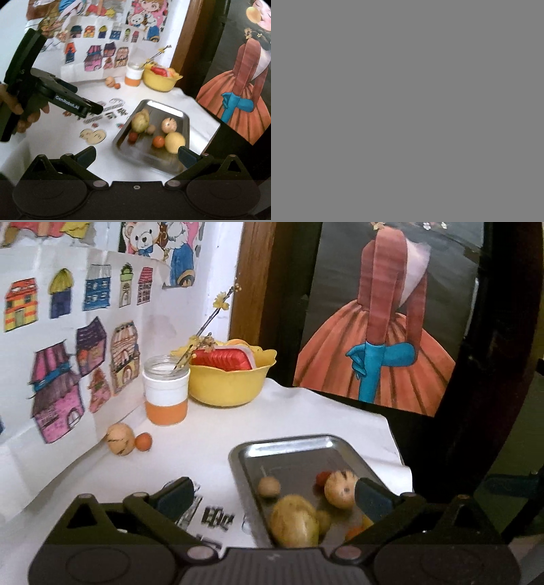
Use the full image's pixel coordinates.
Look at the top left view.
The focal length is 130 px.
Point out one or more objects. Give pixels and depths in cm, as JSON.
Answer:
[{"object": "yellow lemon", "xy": [174, 142], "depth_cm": 32.2}, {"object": "white-and-orange jar", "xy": [133, 76], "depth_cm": 57.9}, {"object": "tiny orange fruit", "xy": [117, 86], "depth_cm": 55.7}, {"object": "peach-coloured fruit", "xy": [169, 125], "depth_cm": 38.8}, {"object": "green-yellow pear", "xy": [140, 122], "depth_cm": 35.9}, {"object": "steel tray", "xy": [162, 108], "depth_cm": 51.7}]

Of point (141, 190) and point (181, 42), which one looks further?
point (181, 42)

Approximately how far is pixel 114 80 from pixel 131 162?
0.389 m

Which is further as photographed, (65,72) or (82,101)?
(65,72)

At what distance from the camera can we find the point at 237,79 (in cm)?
60.9

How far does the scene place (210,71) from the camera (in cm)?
73.7

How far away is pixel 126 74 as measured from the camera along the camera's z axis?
1.957ft

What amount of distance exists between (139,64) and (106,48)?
0.196m

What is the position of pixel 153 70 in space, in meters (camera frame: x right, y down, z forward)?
(0.092, -0.250, 0.648)

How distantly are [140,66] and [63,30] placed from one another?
1.273 feet

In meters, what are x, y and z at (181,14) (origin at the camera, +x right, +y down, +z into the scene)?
(0.266, -0.607, 0.527)

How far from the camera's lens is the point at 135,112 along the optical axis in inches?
17.37

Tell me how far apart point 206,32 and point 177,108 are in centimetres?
59.1

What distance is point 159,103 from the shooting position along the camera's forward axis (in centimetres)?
52.3

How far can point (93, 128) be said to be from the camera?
1.161ft

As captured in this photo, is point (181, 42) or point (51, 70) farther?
point (181, 42)

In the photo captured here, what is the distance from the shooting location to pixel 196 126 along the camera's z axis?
0.485 metres

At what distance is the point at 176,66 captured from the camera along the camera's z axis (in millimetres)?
694
